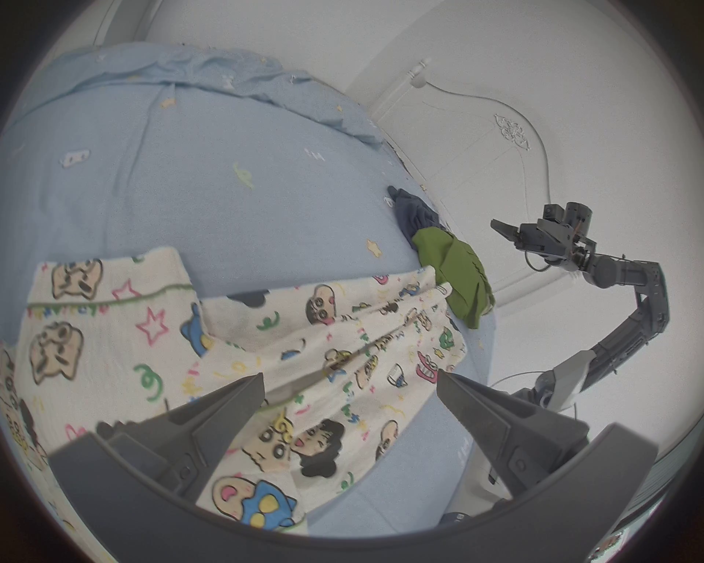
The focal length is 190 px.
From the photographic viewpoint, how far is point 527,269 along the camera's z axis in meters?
0.674

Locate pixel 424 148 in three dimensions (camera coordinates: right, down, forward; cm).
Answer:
(39.6, -72.6, 86.7)

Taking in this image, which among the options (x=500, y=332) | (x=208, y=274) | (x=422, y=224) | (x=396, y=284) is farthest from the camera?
(x=500, y=332)

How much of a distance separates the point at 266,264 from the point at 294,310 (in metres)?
0.057

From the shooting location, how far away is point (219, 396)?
0.060m

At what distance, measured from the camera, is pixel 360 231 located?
0.326 metres

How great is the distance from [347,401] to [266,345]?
3.38 inches

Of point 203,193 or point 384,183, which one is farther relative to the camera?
point 384,183

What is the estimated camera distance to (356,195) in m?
0.381

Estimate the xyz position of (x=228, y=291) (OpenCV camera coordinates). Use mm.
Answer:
(-106, 9, 147)

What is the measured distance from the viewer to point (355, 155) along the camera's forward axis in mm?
516

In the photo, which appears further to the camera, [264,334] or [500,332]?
[500,332]

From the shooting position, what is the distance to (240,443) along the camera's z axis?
0.289ft

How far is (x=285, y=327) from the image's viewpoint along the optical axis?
0.525ft

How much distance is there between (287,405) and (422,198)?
89.5cm

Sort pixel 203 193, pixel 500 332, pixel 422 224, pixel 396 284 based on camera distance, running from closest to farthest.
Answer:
pixel 203 193 → pixel 396 284 → pixel 422 224 → pixel 500 332

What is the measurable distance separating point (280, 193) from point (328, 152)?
25.4cm

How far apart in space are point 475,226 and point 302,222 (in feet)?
2.919

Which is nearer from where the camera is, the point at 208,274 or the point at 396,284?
the point at 208,274

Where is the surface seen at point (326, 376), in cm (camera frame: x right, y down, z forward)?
(-2.3, 8.4, 15.8)

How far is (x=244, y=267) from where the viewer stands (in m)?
0.166

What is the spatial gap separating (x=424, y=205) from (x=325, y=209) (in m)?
0.472

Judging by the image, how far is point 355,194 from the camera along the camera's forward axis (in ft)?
1.248
